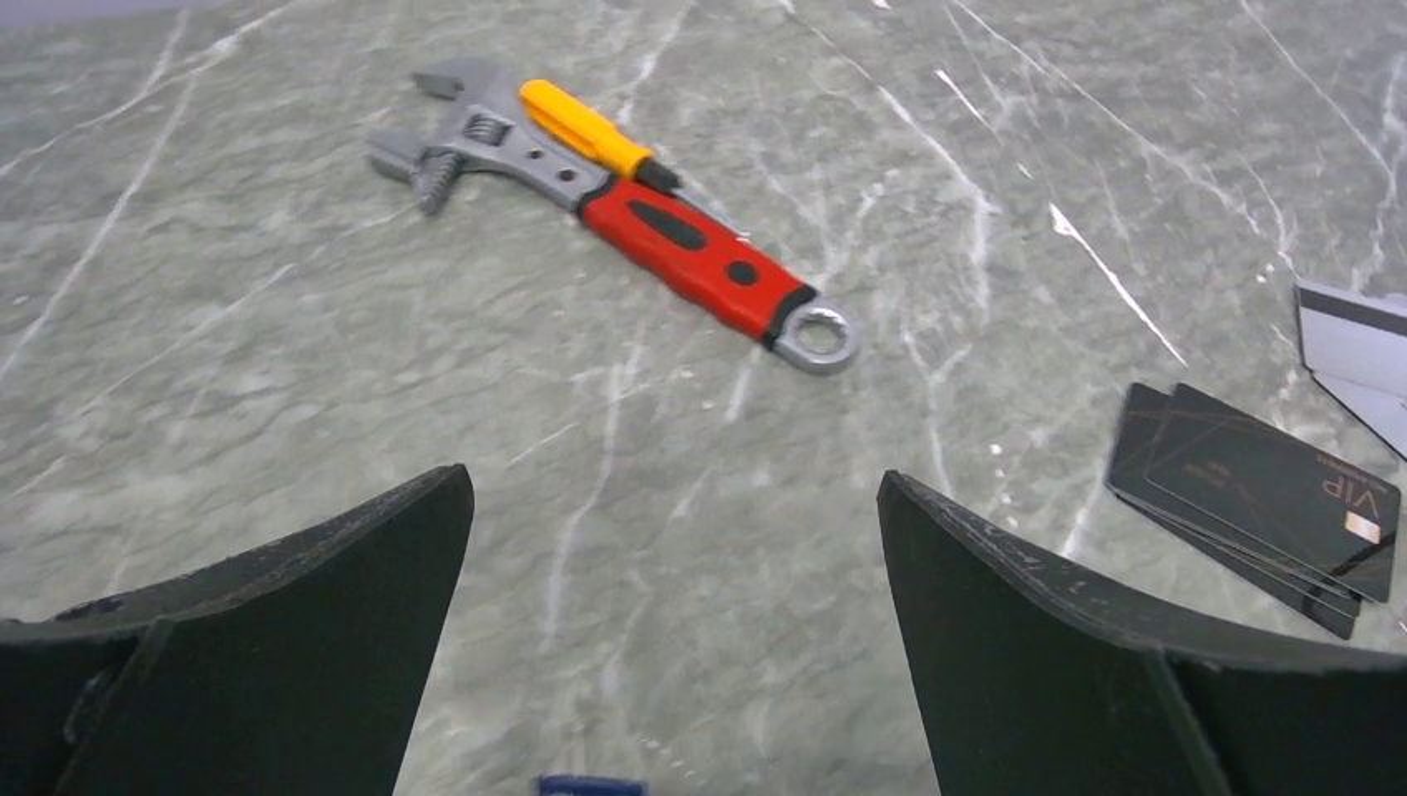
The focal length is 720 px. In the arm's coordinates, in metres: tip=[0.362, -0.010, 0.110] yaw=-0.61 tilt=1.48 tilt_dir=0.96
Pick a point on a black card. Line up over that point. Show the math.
Black card: pixel (1281, 490)
Spot straight below the gripper: (676, 628)
Gap right in the picture: about 0.227 m
Gap up in the picture: about 0.055 m
Picture right, in the arm's axes = (cos(yaw), sin(yaw)) = (cos(-0.61), sin(-0.61)) = (0.820, -0.573)
Picture up, in the arm's axes = (-sin(yaw), cos(yaw)) = (0.573, 0.820)
Move = gap right * picture right + gap up * picture up = 0.227 * (0.820, -0.573) + 0.055 * (0.573, 0.820) = (0.218, -0.085) m
Goal = tip + move = (0.362, -0.010) + (0.218, -0.085) = (0.580, -0.095) m
Length of the move = sqrt(0.218^2 + (-0.085)^2) = 0.234 m
Lined up to begin with (within 0.02 m)? 0.234 >= 0.02, so no
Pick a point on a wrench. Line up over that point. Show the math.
Wrench: pixel (710, 266)
Spot straight below the gripper: (676, 628)
Gap right in the picture: about 0.010 m
Gap up in the picture: about 0.143 m
Picture right, in the arm's axes = (cos(yaw), sin(yaw)) = (cos(-0.61), sin(-0.61)) = (0.820, -0.573)
Picture up, in the arm's axes = (-sin(yaw), cos(yaw)) = (0.573, 0.820)
Move = gap right * picture right + gap up * picture up = 0.010 * (0.820, -0.573) + 0.143 * (0.573, 0.820) = (0.090, 0.112) m
Goal = tip + move = (0.362, -0.010) + (0.090, 0.112) = (0.452, 0.102) m
Length of the move = sqrt(0.090^2 + 0.112^2) = 0.144 m
Lined up to begin with (within 0.02 m)? 0.144 >= 0.02, so no
